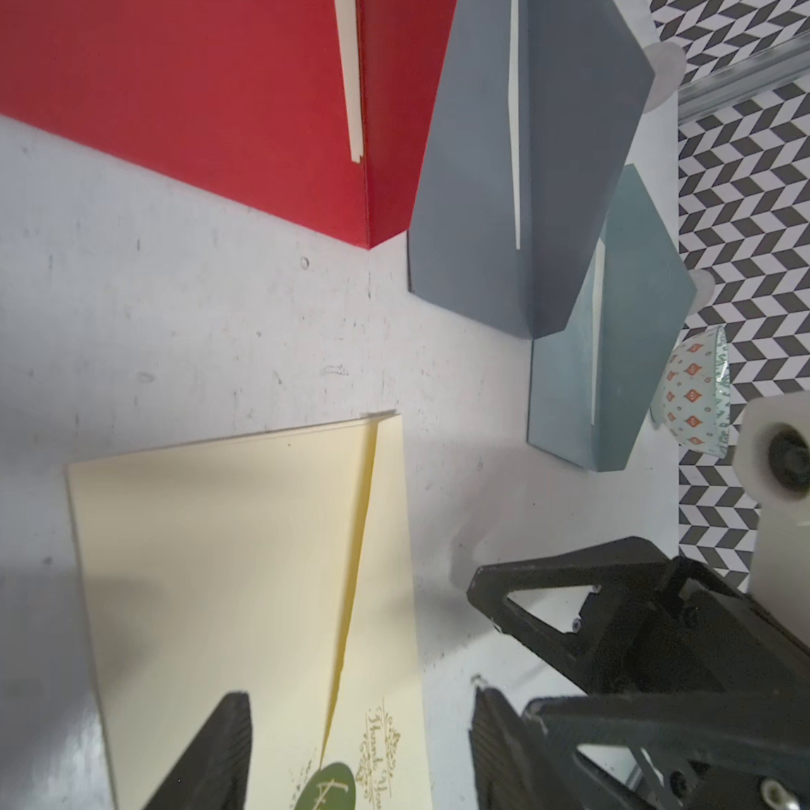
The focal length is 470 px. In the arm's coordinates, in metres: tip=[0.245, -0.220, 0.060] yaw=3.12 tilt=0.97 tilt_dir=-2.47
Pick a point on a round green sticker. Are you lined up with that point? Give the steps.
Round green sticker: pixel (324, 791)
Going straight down, the gripper lands at: (218, 649)
Gap right in the image ~ 0.040 m
Gap up in the image ~ -0.051 m
Image right, in the arm's axes = (cos(yaw), sin(yaw)) = (cos(3.12), sin(3.12)) = (-1.000, 0.022)
Image up, in the arm's axes = (-sin(yaw), cos(yaw)) = (-0.022, -1.000)
Move = gap right * image right + gap up * image up = 0.040 * (-1.000, 0.022) + (-0.051) * (-0.022, -1.000) = (-0.039, 0.052) m
Goal = tip + move = (0.245, -0.220) + (-0.039, 0.052) = (0.206, -0.168) m
Length of the move = sqrt((-0.039)**2 + 0.052**2) = 0.065 m
Lined up (within 0.02 m)? 0.065 >= 0.02, so no
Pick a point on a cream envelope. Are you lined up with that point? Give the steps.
Cream envelope: pixel (244, 547)
Going straight down, the gripper lands at: (218, 649)
Gap right in the image ~ 0.007 m
Gap up in the image ~ 0.024 m
Image right, in the arm's axes = (cos(yaw), sin(yaw)) = (cos(3.12), sin(3.12)) = (-1.000, 0.022)
Image up, in the arm's axes = (-sin(yaw), cos(yaw)) = (-0.022, -1.000)
Move = gap right * image right + gap up * image up = 0.007 * (-1.000, 0.022) + 0.024 * (-0.022, -1.000) = (-0.008, -0.024) m
Goal = tip + move = (0.245, -0.220) + (-0.008, -0.024) = (0.237, -0.244) m
Length of the move = sqrt((-0.008)**2 + (-0.024)**2) = 0.025 m
Lined up (within 0.02 m)? 0.025 >= 0.02, so no
